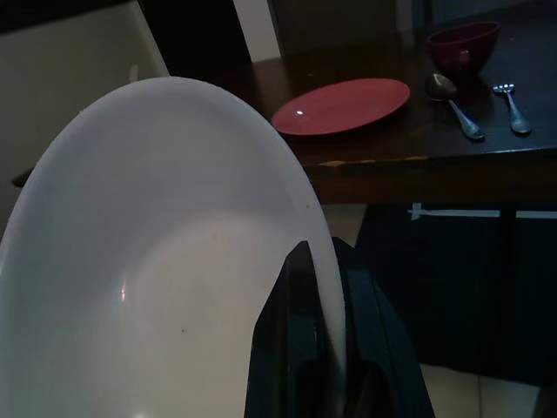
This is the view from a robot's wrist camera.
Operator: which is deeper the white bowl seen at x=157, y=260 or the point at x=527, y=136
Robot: The point at x=527, y=136 is more distant.
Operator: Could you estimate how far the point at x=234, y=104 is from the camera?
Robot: The point at x=234, y=104 sits about 0.090 meters away.
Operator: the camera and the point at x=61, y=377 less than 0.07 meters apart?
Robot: No
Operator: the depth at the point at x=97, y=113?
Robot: It's about 0.117 meters away.
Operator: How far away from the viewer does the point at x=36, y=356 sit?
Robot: Maybe 0.133 meters.
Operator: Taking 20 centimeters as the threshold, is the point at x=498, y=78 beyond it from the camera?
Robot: Yes
